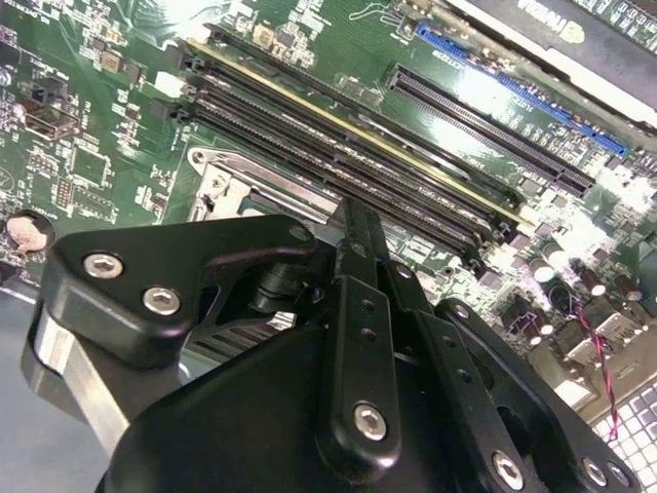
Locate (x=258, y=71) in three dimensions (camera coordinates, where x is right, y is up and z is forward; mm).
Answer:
(-24, 61, 142)

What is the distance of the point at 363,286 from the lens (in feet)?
0.325

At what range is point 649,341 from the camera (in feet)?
0.579

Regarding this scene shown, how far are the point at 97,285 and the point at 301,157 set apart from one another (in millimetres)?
120

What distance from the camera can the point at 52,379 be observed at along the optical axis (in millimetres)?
75

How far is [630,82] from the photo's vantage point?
3.41 inches

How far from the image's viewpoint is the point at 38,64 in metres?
0.168

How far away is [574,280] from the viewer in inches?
7.54

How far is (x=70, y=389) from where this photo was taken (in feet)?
0.246

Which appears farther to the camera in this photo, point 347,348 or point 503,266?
point 503,266

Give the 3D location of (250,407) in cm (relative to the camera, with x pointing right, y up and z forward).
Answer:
(-1.2, -2.6, 6.4)

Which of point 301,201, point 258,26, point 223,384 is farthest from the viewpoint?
point 301,201

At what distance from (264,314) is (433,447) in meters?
0.053

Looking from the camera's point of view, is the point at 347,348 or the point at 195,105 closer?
the point at 347,348

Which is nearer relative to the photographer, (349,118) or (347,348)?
(347,348)

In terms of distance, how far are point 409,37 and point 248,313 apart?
0.116m

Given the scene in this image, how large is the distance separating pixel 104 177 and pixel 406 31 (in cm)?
14.9

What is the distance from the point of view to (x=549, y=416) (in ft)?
0.294

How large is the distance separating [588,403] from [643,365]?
30 millimetres

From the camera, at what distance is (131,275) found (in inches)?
2.83

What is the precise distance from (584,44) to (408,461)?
0.294ft

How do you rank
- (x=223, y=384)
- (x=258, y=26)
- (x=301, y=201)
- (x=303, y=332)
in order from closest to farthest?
(x=223, y=384) → (x=303, y=332) → (x=258, y=26) → (x=301, y=201)

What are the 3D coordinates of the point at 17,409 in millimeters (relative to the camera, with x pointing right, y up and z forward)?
(-143, -76, 186)
